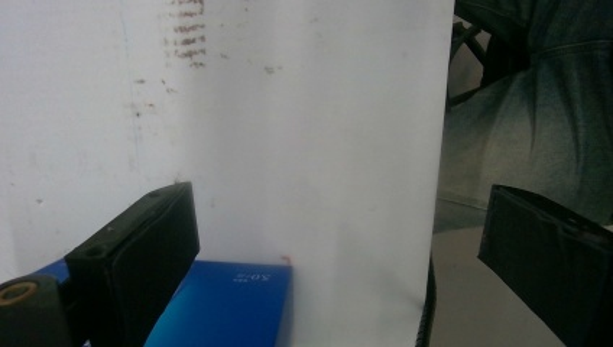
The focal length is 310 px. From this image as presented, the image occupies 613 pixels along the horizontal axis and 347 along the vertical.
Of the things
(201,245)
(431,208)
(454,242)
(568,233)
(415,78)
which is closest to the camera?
(568,233)

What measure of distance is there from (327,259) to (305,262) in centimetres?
2.3

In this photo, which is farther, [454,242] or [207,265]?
[454,242]

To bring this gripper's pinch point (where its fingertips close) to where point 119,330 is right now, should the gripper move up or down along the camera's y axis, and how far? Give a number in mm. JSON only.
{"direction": "down", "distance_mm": 24}

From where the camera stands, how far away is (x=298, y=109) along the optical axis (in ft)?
0.972

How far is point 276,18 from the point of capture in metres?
0.282

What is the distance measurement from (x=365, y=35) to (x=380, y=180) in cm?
13.4

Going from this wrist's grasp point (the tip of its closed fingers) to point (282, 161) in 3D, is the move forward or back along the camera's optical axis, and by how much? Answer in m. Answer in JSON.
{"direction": "forward", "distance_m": 0.193}

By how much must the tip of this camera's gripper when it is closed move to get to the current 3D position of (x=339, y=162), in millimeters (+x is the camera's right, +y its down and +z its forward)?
(21, -18, 190)

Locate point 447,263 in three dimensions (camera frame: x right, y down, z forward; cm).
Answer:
(44.1, 28.2, 98.2)

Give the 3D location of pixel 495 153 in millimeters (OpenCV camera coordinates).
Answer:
(239, -25, 396)

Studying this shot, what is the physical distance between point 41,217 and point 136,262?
0.365 meters

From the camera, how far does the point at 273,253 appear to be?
32.5 cm

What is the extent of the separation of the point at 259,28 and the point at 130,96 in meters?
0.141

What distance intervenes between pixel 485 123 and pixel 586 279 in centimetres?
41.1

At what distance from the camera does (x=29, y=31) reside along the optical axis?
11.70 inches

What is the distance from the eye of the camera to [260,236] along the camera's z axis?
322 mm

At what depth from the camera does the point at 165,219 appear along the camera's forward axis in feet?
0.259

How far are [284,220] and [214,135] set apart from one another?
0.356ft

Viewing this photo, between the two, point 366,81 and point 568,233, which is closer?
point 568,233

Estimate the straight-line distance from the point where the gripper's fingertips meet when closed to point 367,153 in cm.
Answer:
19.5

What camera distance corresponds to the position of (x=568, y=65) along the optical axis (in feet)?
1.269

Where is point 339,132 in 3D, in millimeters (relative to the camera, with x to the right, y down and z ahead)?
(30, -40, 298)

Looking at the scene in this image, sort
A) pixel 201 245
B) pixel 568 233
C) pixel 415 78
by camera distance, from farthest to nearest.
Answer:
pixel 201 245 → pixel 415 78 → pixel 568 233

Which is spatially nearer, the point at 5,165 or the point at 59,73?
the point at 59,73

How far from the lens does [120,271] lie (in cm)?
6.2

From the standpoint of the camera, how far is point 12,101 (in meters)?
0.311
